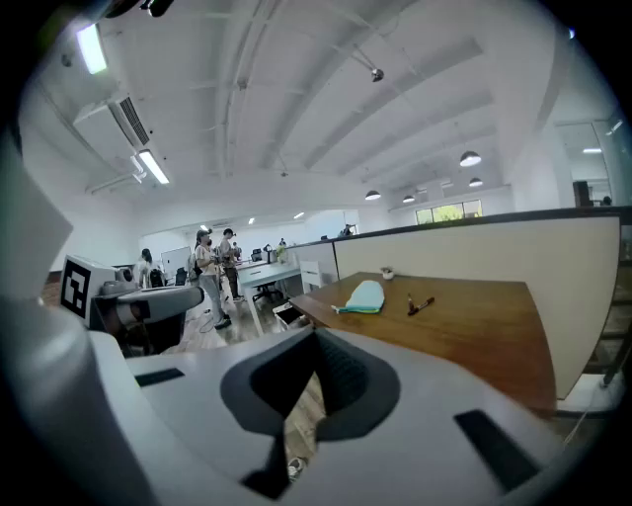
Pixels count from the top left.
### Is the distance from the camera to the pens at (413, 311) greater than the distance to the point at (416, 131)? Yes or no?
no

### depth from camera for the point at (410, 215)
about 533.2 cm

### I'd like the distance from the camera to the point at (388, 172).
about 467.9 cm

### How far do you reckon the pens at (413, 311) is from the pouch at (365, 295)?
about 20.3 cm

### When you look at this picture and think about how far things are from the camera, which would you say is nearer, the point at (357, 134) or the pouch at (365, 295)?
the pouch at (365, 295)

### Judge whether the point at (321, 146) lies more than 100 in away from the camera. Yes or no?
yes

